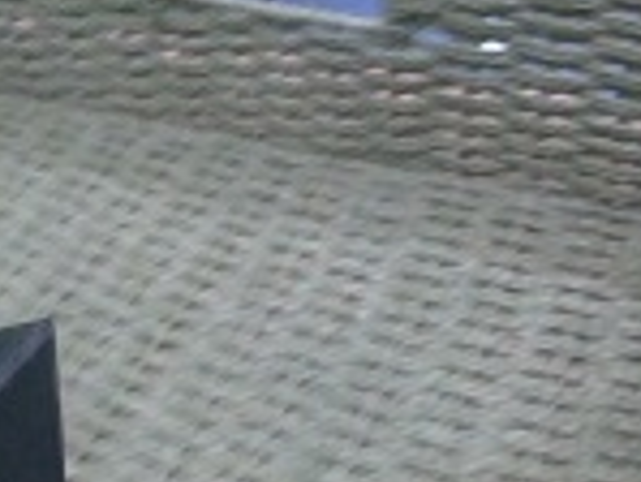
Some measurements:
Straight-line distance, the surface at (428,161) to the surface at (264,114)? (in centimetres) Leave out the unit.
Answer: 7.1
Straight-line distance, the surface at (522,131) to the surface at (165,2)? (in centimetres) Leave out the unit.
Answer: 14.7
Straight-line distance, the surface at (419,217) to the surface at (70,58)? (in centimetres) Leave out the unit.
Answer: 17.1
